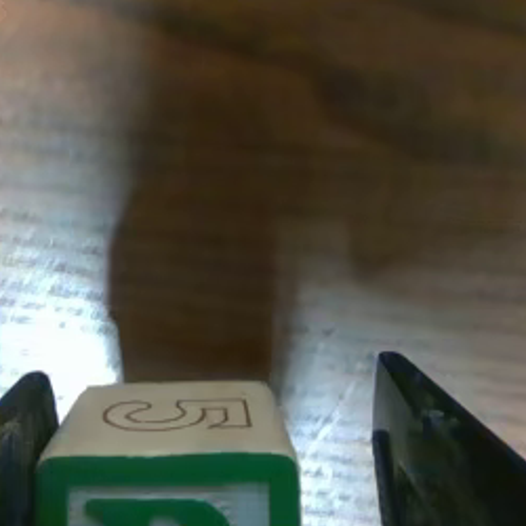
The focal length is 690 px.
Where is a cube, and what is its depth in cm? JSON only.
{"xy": [169, 461], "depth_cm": 7.0}
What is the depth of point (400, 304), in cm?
11.3
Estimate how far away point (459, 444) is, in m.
0.07
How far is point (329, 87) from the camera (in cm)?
10.8
